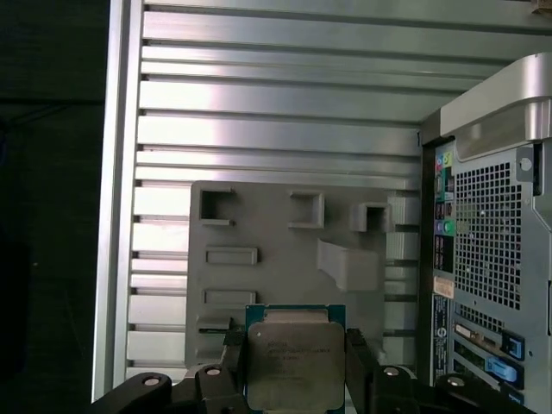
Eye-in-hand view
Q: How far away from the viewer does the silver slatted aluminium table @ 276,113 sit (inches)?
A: Approximately 15.3 inches.
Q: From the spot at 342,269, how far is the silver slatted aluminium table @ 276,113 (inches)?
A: Approximately 8.5 inches.
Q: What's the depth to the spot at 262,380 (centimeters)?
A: Approximately 14.8 centimeters.
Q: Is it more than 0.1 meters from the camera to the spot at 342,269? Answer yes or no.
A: Yes.
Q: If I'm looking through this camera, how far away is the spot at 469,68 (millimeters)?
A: Approximately 398 millimeters.
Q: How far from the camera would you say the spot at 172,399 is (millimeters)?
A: Approximately 102 millimeters.
